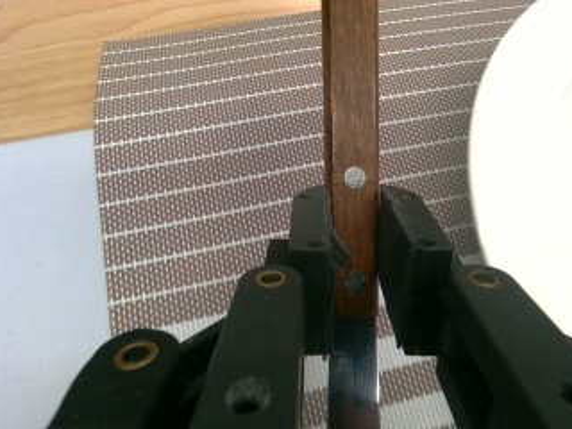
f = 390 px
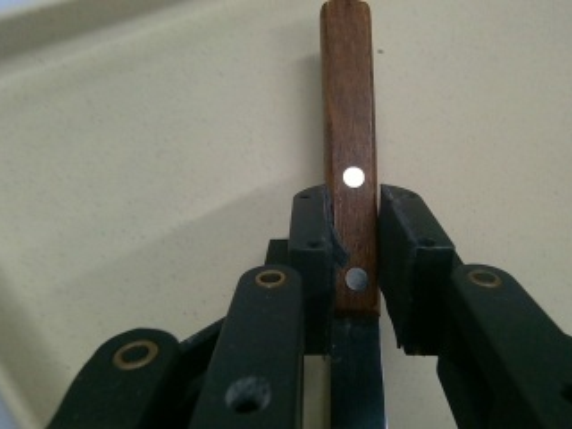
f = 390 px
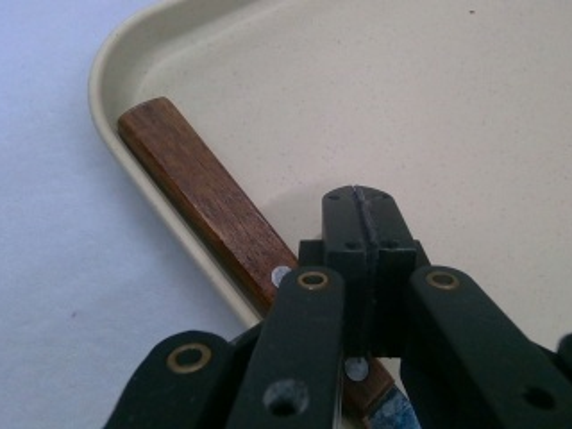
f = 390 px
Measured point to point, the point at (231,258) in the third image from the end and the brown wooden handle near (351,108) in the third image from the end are 83mm apart.
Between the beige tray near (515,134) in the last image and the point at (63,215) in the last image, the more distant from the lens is the beige tray near (515,134) in the last image.
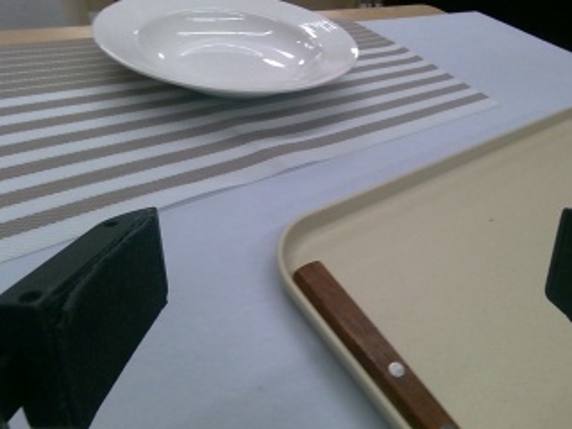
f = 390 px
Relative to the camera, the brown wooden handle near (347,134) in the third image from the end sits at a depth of 94mm.
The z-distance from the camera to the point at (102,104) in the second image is 117mm.
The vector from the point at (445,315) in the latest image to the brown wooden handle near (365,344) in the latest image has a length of 55mm.
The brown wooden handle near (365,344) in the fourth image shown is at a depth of 155mm.
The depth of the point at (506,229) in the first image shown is 126mm.
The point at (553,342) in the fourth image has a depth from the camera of 180mm.
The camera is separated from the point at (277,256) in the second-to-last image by 98mm.
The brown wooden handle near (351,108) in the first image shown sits 93mm from the camera.
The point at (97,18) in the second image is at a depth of 119mm.
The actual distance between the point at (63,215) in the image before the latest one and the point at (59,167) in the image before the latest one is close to 15mm.
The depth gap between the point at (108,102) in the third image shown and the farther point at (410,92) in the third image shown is 25mm.
